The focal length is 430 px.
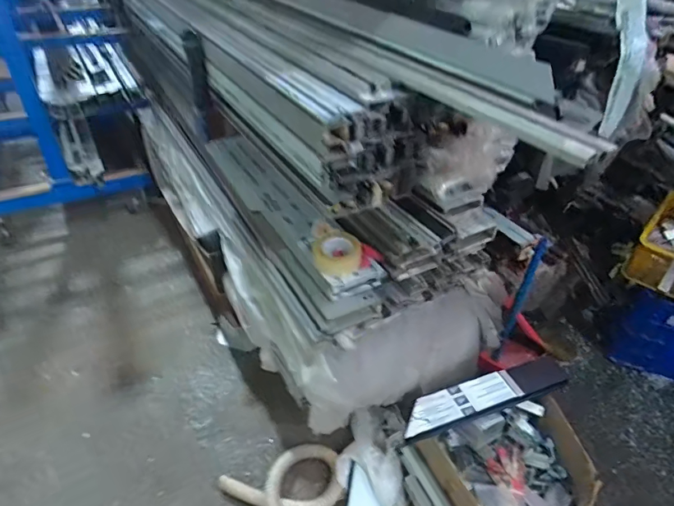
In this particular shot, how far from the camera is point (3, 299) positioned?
2140mm

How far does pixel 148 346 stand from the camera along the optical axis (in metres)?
1.968

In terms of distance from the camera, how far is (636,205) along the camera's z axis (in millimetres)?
2124

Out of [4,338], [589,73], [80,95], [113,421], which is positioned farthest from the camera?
[80,95]

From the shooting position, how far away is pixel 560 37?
104.0cm

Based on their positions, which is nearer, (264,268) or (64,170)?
(264,268)

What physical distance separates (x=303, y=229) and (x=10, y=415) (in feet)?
4.673

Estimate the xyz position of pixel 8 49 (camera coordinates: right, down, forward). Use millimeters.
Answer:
(-1583, -979, 2092)

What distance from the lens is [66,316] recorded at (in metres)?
2.075

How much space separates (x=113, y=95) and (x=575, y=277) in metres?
2.423

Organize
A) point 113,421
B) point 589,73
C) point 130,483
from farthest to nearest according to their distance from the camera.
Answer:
point 113,421, point 130,483, point 589,73

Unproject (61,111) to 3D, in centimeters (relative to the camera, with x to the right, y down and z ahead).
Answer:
(-142.3, -73.1, 224.4)

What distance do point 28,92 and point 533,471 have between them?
276.4 cm

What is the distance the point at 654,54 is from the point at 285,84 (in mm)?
903

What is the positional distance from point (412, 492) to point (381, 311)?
2.095 feet

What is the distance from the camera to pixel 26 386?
1.772m

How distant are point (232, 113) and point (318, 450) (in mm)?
1141

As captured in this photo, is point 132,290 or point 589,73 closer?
point 589,73

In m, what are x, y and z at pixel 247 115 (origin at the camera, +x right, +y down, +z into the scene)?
(-0.242, -0.370, 1.168)

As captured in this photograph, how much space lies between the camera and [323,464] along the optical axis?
150.1cm

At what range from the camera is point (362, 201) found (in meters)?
0.913

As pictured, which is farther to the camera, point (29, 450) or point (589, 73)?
point (29, 450)

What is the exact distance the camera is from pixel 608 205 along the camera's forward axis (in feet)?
6.905
